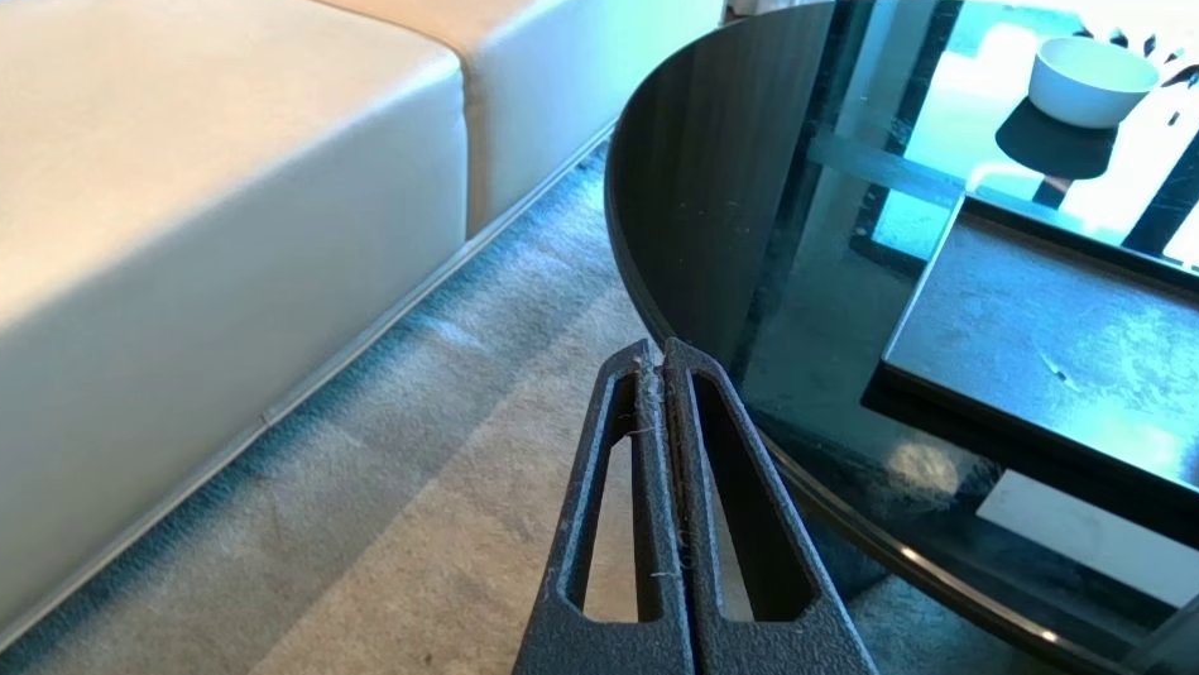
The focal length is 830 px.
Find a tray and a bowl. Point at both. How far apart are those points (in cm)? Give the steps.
Tray: pixel (1078, 358), depth ≈ 56.0 cm
Bowl: pixel (1096, 76), depth ≈ 83.0 cm
Gap in the image plane ≈ 35.4 cm
Depth gap = 83.0 - 56.0 = 27.0 cm
Total distance = √(gap in the image plane² + depth gap²) = √(35.4² + 27.0²) = 44.5 cm
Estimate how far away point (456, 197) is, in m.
1.030
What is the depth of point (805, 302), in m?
0.590
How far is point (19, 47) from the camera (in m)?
0.777
